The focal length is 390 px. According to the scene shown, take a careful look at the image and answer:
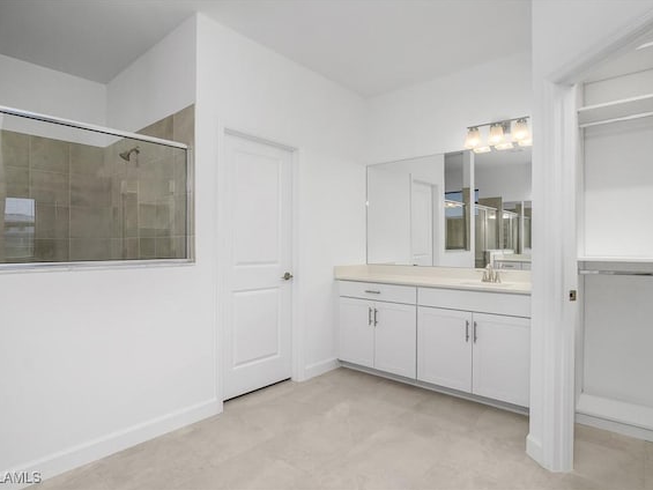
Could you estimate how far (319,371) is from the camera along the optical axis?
347 centimetres

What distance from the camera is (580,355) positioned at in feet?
8.45

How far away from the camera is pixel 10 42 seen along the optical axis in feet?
9.68

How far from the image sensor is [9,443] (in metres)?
1.86

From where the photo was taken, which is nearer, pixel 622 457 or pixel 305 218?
pixel 622 457

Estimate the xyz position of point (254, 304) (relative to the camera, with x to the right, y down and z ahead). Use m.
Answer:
(-0.56, 0.47, 3.09)

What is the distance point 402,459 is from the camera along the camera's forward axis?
2.09 meters

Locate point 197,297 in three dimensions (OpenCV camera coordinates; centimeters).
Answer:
(-85, 35, 260)

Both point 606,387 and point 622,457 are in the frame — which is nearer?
point 622,457

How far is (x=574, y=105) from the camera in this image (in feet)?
6.47

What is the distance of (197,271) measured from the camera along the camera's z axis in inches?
102

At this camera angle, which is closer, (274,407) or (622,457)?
(622,457)

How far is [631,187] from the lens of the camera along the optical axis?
2.41m

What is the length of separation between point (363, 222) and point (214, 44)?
6.83 feet

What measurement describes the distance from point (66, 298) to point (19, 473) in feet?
2.71

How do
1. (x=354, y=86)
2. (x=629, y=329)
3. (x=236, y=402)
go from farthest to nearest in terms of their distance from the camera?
1. (x=354, y=86)
2. (x=236, y=402)
3. (x=629, y=329)

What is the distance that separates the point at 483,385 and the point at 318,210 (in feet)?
6.22

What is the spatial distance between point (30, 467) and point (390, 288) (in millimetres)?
2469

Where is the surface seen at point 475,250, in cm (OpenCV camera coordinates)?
(125, 4, 329)

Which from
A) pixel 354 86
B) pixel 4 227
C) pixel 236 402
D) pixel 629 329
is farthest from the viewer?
pixel 354 86

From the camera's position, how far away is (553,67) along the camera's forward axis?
193cm

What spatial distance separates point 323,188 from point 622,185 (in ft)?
7.17

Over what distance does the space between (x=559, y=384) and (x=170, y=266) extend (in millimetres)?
2290
